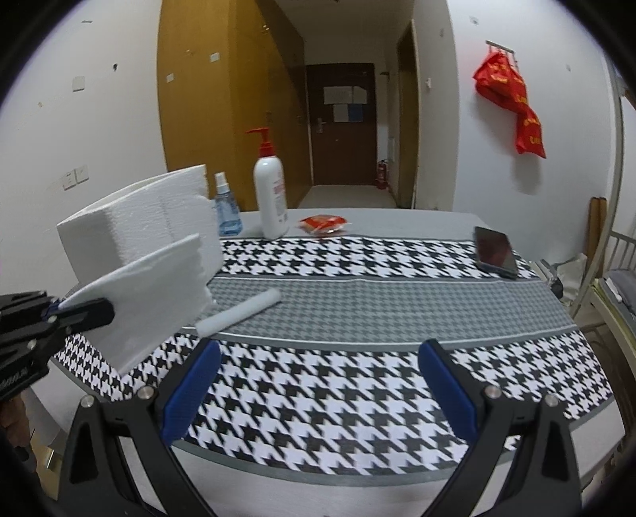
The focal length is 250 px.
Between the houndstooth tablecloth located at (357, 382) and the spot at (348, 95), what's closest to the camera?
houndstooth tablecloth located at (357, 382)

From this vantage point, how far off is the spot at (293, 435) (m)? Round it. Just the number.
0.15

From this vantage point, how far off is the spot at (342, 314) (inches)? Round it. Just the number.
10

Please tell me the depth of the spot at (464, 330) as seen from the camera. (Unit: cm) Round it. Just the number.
22

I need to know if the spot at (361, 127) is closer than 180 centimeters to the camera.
no

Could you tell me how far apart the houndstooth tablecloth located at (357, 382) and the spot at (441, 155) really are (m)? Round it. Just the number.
1.55

